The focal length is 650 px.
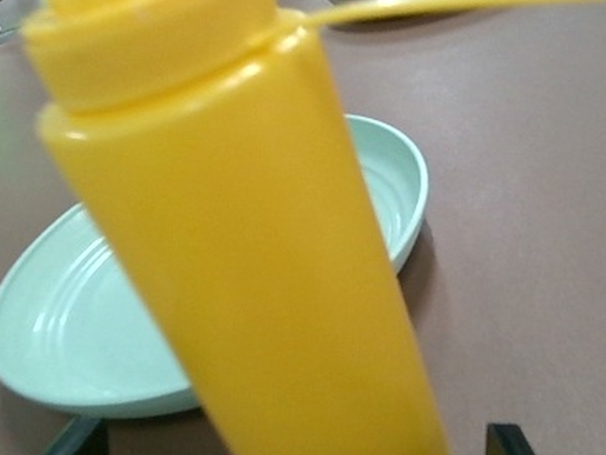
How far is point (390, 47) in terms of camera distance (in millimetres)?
479

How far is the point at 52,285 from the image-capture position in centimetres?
30.9

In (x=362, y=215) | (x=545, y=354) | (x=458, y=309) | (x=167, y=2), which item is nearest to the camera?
(x=167, y=2)

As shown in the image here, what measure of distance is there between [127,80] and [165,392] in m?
0.137

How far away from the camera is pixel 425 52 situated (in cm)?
44.7

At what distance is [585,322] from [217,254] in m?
0.156

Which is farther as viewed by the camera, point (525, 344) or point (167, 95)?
point (525, 344)

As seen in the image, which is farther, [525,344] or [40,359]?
[40,359]

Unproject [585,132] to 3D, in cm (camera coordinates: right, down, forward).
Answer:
(13.6, -4.6, 29.9)

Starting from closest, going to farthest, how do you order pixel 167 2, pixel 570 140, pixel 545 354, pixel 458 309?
pixel 167 2, pixel 545 354, pixel 458 309, pixel 570 140

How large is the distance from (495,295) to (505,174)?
82 millimetres

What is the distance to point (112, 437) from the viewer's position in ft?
0.773

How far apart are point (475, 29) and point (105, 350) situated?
1.112ft

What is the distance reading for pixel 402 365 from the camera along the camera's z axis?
0.393 feet

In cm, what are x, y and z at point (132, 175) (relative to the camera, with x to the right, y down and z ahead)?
(-2.3, -0.7, 8.8)

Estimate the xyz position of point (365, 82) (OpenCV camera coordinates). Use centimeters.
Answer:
(4.3, -9.9, 43.7)

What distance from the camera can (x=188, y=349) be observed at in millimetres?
108

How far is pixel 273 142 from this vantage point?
88mm

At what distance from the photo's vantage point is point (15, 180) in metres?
0.485

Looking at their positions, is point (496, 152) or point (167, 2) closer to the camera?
point (167, 2)

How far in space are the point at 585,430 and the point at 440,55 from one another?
0.311m

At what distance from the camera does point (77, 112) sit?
87 mm

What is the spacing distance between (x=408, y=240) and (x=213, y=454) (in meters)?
0.096
